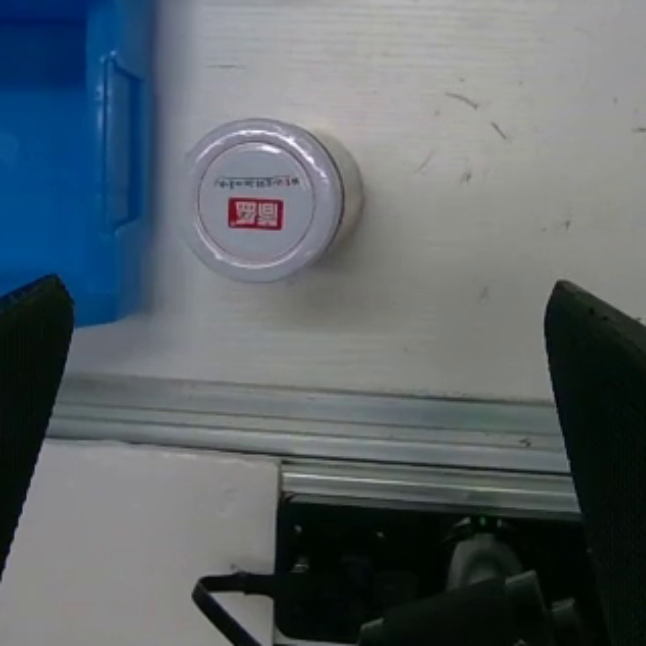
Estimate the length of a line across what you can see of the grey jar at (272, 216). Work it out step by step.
Actual size ≈ 5.9 cm
Edges: (272, 119), (272, 280)
Size in the image = 280 − 119 = 161 px
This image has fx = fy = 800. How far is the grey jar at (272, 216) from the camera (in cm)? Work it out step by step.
Distance = focal length × actual size / size in the image = 800 × 5.9 / 161 = 29.3 cm
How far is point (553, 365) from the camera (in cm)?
14.3
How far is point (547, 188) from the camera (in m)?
0.37
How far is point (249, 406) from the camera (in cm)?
39.7
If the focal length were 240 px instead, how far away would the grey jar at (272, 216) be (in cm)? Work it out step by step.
Distance = focal length × actual size / size in the image = 240 × 5.9 / 161 = 8.8 cm
